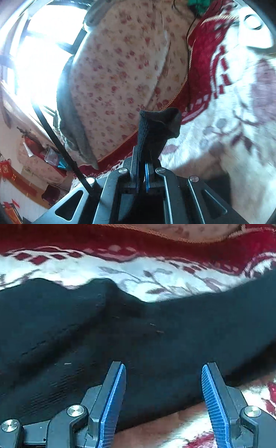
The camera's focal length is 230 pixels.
* **viewer distance to the surface at (56, 234):** 359 millimetres
* **viewer distance to the surface at (92, 270):** 309 millimetres
* **front-most of the surface at (128, 409), the surface at (94, 253):** The surface at (128, 409)
* **camera depth of the surface at (17, 229):** 328 millimetres
* **the surface at (18, 230) range from camera:** 329 millimetres
* **range to the surface at (115, 313):** 196 millimetres
